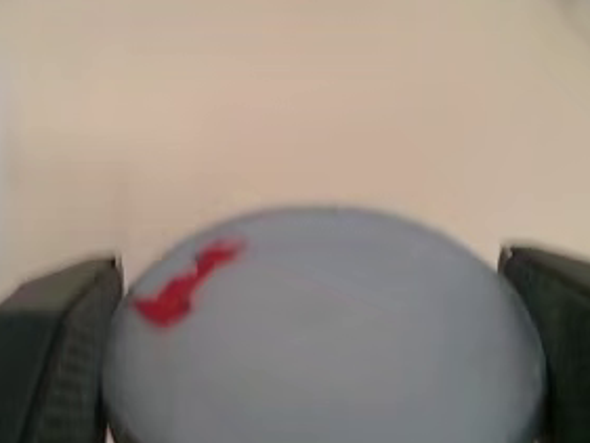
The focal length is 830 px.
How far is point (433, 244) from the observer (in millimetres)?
103

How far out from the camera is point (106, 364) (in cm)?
8.9

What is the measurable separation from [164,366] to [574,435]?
4.2 centimetres

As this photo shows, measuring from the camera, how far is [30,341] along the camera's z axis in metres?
0.072

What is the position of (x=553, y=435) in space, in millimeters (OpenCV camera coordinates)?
(27, 23, 88)

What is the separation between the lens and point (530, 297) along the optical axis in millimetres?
96

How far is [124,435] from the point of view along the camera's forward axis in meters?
0.081

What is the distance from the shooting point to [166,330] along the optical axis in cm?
9.1

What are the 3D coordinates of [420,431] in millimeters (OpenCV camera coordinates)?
(12, 20, 79)

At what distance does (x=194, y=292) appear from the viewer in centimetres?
9.6

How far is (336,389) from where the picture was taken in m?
0.083

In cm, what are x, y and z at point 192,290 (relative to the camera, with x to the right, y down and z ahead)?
(-1.2, 0.8, 9.7)

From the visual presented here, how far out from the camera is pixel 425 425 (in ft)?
0.261
